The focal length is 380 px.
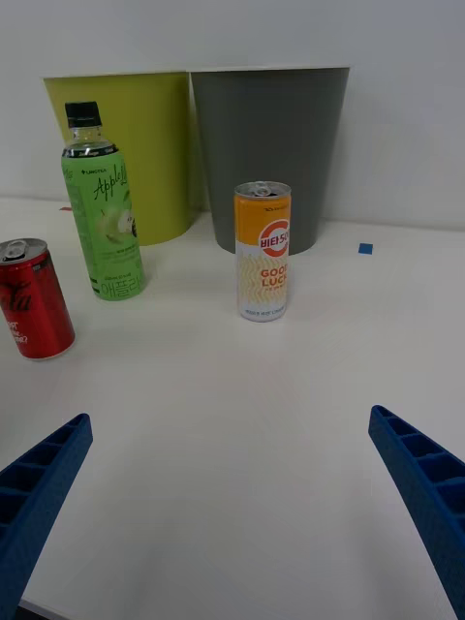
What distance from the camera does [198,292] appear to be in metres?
0.462

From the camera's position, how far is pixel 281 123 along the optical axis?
16.90 inches

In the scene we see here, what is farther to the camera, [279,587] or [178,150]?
[178,150]

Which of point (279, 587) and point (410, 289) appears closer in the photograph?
point (279, 587)

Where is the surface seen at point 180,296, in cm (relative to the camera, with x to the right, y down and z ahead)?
(-6.0, -1.7, 45.4)

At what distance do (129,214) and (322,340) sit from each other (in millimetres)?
246

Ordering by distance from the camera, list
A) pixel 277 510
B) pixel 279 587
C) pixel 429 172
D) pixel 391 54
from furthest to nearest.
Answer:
pixel 429 172
pixel 391 54
pixel 277 510
pixel 279 587

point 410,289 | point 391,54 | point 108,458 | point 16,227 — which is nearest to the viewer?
point 108,458

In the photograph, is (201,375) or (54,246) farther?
(54,246)

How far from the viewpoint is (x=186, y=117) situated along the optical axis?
0.543 meters

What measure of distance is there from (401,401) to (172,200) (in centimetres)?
43.0

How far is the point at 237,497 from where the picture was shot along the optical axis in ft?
0.794

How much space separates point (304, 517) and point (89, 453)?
0.155 metres

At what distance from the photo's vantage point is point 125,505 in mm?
240

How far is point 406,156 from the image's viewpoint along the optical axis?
569mm

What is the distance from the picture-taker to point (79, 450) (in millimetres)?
136

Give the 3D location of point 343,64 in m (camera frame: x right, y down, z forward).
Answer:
(0.157, -0.345, 0.527)

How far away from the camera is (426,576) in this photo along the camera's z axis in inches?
7.93

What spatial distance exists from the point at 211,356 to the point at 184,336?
45 millimetres

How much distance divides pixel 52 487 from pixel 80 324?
0.324 meters

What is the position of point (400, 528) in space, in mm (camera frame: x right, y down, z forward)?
(100, 129, 222)

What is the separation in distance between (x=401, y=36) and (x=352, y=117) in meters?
0.109

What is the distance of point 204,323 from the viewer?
0.407 meters
